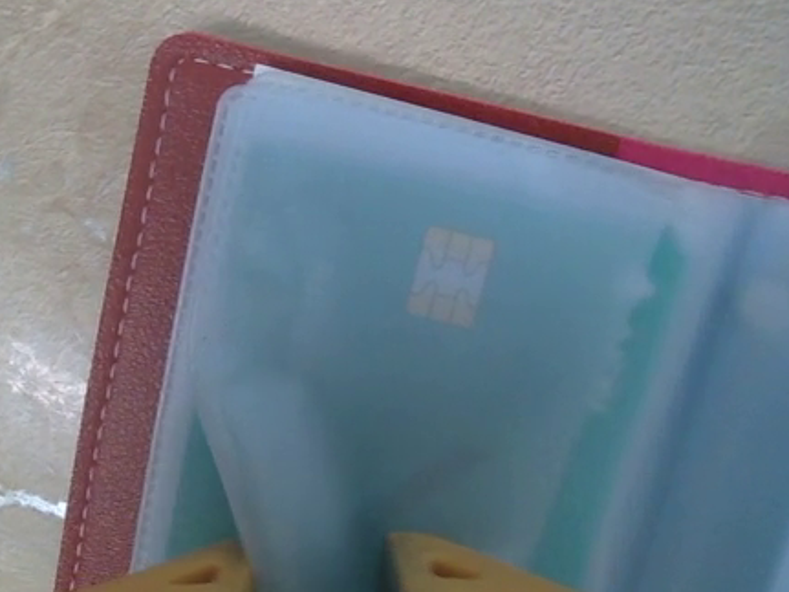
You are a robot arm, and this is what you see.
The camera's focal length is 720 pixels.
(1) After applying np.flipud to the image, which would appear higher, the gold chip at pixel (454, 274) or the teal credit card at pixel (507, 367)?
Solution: The teal credit card.
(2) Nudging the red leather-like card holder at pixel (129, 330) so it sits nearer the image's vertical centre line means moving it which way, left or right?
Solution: Right.
